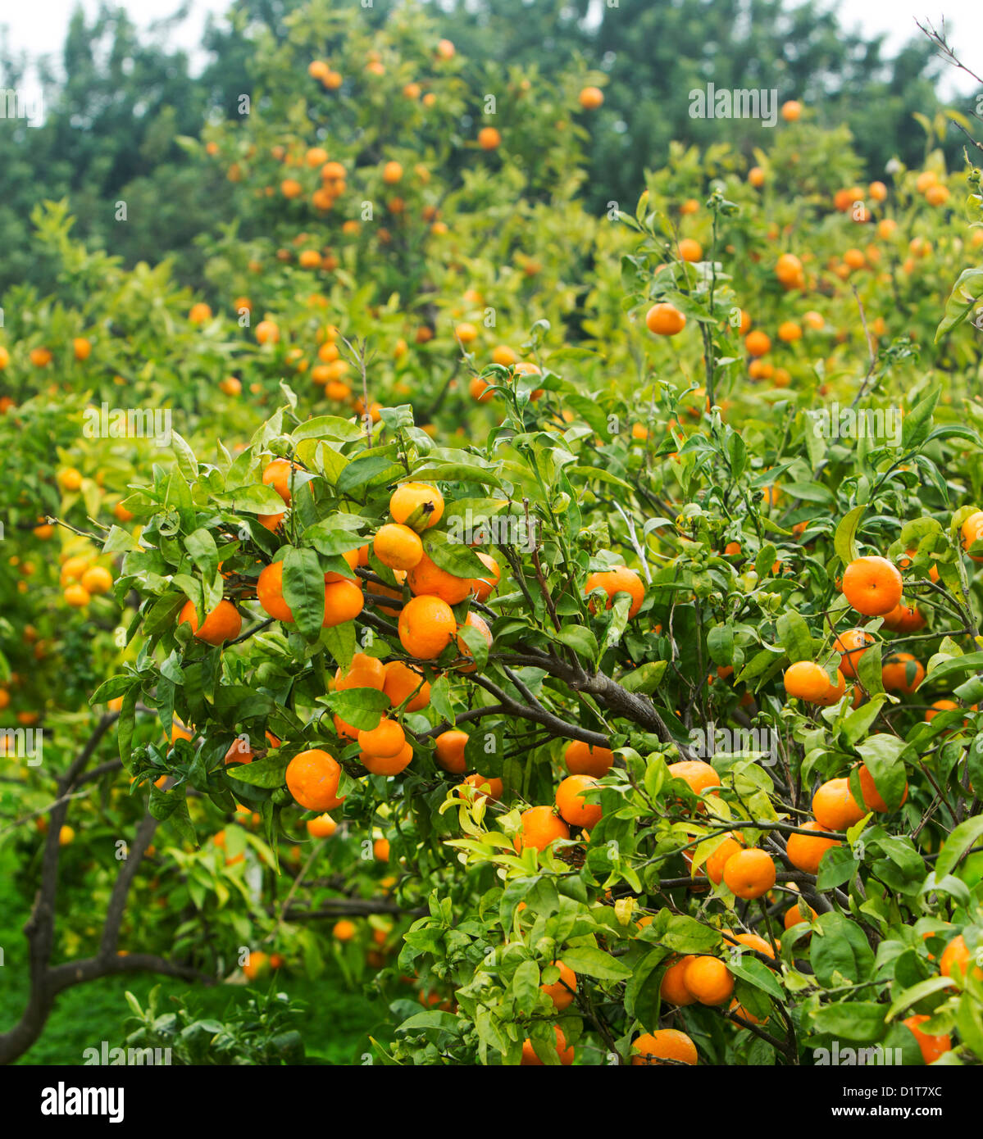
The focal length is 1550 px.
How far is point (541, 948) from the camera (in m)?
1.374
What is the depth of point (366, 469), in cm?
139.7
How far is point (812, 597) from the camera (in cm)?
177.6
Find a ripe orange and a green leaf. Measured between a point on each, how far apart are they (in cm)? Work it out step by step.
Ripe orange: pixel (663, 1048), depth ≈ 151.4 cm
Green leaf: pixel (304, 590), depth ≈ 133.4 cm
Gap across the image ≈ 55.8 cm
Depth gap = 151.4 − 133.4 = 18.0 cm
Distance = √(gap across the image² + depth gap²) = √(55.8² + 18.0²) = 58.6 cm
